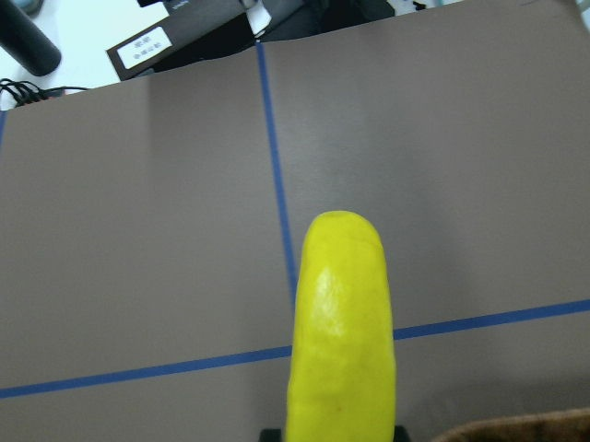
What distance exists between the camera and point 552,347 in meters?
0.39

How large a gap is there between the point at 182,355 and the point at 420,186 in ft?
1.04

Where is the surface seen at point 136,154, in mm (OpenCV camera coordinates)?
(-208, -86, 558)

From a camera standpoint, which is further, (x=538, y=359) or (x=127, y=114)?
(x=127, y=114)

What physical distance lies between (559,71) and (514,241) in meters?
0.22

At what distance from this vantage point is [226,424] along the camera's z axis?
41.8 cm

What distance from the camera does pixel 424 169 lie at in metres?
0.48

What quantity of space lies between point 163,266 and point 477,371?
1.141 ft

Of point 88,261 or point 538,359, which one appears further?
point 88,261

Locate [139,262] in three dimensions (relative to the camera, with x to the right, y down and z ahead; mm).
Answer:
(-183, 51, 499)

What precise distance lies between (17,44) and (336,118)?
604mm

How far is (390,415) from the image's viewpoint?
0.13m

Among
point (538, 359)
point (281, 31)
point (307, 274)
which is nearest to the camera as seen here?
point (307, 274)

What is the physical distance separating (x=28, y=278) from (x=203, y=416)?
28.3 centimetres

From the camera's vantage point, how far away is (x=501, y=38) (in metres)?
0.52

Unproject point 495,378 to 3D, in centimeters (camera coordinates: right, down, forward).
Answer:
(18.4, 14.7, 39.0)

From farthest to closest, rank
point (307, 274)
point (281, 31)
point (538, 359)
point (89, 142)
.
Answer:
1. point (281, 31)
2. point (89, 142)
3. point (538, 359)
4. point (307, 274)

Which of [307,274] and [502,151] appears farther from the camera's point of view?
[502,151]

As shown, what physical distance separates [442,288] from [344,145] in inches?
7.81

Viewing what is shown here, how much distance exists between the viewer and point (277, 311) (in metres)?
0.45

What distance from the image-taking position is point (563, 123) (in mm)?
468

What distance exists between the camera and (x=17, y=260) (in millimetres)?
532

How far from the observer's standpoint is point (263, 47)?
0.58m
